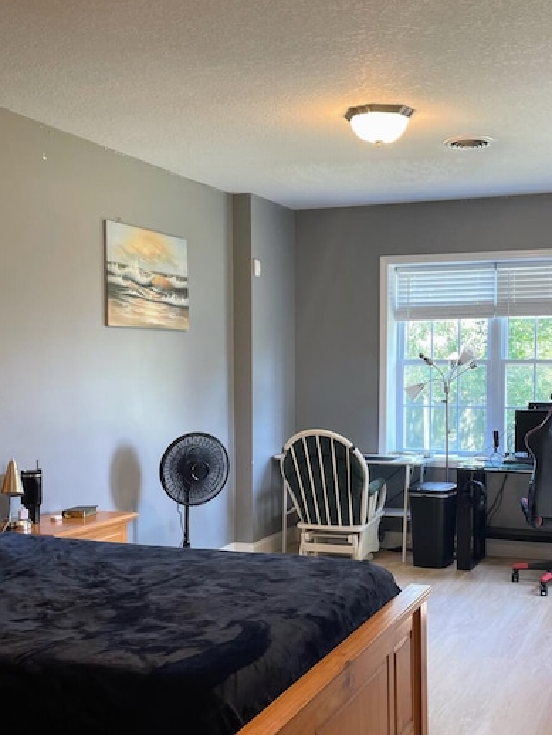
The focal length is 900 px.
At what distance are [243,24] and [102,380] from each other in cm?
230

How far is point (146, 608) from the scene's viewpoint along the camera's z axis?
2.56m

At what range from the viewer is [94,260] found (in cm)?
484

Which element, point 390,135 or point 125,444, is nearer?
point 390,135

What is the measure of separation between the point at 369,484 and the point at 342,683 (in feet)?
11.0

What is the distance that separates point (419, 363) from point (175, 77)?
345 centimetres

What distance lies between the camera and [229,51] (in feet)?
11.2

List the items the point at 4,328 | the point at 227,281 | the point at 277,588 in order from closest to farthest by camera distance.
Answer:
the point at 277,588, the point at 4,328, the point at 227,281

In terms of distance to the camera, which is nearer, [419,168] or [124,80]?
[124,80]

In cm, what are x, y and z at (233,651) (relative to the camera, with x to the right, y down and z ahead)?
(-10, 69, 217)

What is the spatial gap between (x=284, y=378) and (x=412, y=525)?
1521 mm

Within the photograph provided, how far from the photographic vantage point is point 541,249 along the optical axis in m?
6.11

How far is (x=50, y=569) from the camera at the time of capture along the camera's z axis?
3065 millimetres

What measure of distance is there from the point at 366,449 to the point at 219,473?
5.79ft

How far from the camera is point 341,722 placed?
240cm

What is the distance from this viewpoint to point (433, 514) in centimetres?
581

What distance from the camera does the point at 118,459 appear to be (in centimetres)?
499

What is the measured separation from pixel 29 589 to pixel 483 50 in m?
2.46

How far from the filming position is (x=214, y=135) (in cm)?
464

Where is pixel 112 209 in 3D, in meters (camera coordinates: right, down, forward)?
(-0.88, -0.85, 4.99)

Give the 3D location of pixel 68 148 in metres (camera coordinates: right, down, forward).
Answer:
(-1.03, -1.10, 4.66)

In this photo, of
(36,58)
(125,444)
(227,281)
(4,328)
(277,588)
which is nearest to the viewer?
(277,588)

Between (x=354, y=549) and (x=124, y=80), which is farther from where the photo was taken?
(x=354, y=549)
